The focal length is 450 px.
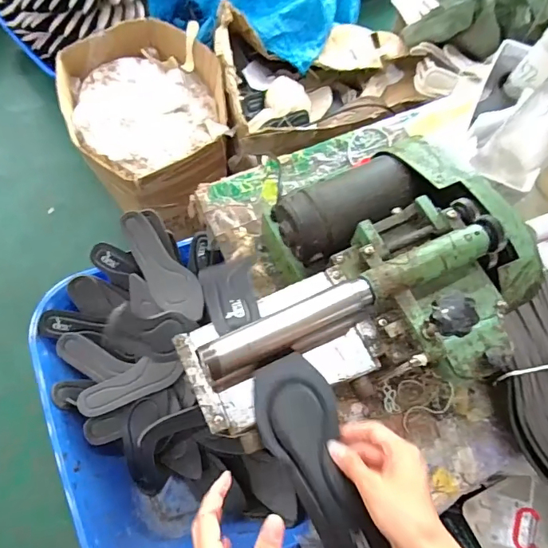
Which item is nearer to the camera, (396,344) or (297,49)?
(396,344)

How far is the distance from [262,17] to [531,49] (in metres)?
0.75

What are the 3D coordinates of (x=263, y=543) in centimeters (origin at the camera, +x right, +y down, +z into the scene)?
(-0.8, 20.1, 31.3)

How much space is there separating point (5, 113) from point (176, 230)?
2.842 ft

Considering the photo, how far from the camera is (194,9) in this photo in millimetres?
1369

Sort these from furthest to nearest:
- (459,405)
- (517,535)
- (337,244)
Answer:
(517,535)
(459,405)
(337,244)

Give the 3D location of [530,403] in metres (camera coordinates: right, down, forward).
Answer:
(0.339, 0.177, 0.623)

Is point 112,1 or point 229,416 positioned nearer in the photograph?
point 229,416

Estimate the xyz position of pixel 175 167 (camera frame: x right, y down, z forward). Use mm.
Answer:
(-246, -256, 1130)

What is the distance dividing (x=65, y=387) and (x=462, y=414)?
0.65 meters

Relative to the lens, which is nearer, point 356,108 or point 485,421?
point 485,421

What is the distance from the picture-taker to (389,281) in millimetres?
458

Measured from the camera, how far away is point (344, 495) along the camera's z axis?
0.41m

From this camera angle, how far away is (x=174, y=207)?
122.3cm

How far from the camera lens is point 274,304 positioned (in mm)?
496

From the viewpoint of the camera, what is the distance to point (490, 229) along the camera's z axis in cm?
48.7

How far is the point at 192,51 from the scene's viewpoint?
4.198ft

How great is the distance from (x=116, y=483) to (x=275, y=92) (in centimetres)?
103.0

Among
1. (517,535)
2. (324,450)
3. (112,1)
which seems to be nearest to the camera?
(324,450)

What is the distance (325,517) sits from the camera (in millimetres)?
398

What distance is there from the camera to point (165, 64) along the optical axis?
130.9 centimetres

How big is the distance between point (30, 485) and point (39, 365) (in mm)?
696

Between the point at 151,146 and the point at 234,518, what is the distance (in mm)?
895
